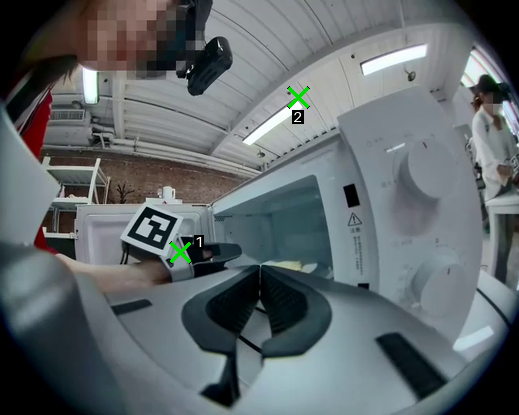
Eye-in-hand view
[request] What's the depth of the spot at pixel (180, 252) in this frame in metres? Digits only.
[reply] 0.13
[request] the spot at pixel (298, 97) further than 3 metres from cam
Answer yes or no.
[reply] No
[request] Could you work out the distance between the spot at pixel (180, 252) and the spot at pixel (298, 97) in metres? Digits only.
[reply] 2.15
